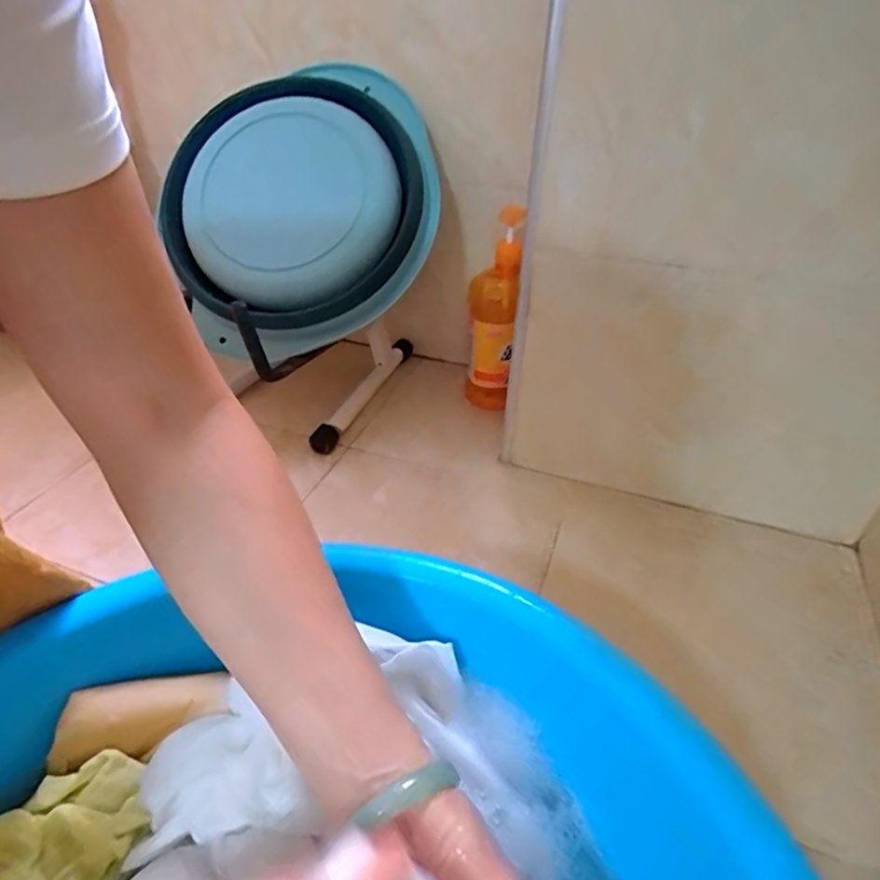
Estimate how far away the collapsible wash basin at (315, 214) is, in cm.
73.4
